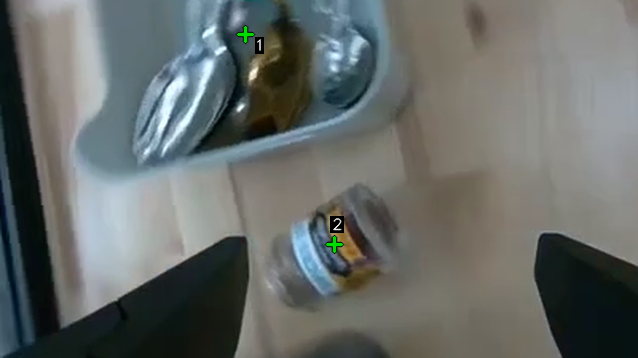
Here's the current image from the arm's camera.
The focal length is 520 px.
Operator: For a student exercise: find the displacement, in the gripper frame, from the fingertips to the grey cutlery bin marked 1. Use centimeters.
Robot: left by 6.0 cm, up by 3.0 cm, forward by 16.1 cm
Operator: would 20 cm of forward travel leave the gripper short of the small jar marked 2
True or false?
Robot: false
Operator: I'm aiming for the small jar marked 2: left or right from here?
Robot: left
